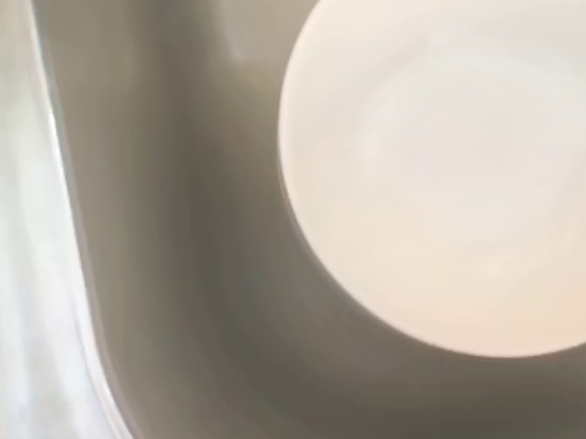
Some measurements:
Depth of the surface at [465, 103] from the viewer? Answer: 15.3 inches.
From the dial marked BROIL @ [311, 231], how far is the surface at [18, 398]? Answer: Dial marked BROIL not visible.
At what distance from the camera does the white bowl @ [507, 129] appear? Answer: 15.2 inches.
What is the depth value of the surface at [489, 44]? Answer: 15.0 inches.
